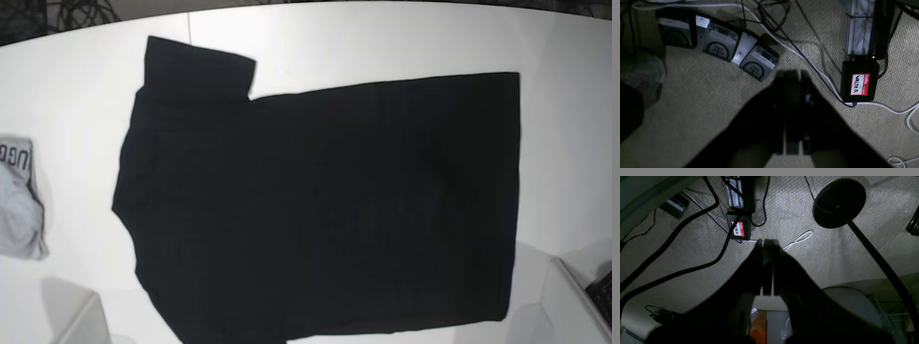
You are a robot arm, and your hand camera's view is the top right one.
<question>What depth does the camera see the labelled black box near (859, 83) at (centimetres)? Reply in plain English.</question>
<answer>Seen from the camera, the labelled black box near (859, 83) lies at a depth of 57.5 cm.</answer>
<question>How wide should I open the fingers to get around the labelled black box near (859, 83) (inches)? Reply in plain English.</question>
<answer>The breadth of the labelled black box near (859, 83) is about 3.9 in.</answer>
